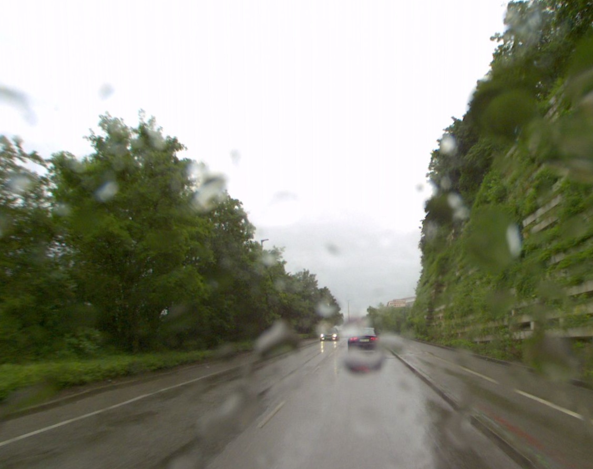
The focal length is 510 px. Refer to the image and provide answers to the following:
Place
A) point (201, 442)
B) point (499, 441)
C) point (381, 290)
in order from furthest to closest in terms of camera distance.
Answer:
point (381, 290) → point (201, 442) → point (499, 441)

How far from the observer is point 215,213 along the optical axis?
1081 inches

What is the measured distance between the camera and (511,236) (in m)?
21.6

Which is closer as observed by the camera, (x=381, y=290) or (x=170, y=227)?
(x=170, y=227)

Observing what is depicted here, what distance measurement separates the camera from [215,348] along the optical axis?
26245 mm

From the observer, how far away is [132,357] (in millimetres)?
15575

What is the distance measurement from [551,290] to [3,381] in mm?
14093

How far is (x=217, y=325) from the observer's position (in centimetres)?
2804

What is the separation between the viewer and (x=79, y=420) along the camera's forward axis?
839cm

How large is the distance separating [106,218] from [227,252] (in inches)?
329

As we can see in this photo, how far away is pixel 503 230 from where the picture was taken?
2283 cm

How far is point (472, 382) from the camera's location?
10854 mm

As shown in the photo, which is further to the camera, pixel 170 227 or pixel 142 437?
pixel 170 227

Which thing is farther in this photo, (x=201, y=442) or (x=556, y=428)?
(x=201, y=442)

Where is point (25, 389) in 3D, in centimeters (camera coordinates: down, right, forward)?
(294, -505, 992)

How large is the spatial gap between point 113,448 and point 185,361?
12.5 meters

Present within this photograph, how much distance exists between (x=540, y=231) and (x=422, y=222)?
4767cm

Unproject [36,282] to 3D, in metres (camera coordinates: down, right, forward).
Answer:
(1.28, -6.32, 13.41)

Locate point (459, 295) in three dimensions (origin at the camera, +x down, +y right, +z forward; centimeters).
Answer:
(334, 918, 2732)

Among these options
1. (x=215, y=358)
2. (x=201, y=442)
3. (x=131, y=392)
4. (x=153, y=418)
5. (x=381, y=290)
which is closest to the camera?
(x=201, y=442)

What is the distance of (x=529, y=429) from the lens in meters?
5.89

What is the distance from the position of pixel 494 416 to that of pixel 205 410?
510cm

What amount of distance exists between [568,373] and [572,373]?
103 mm
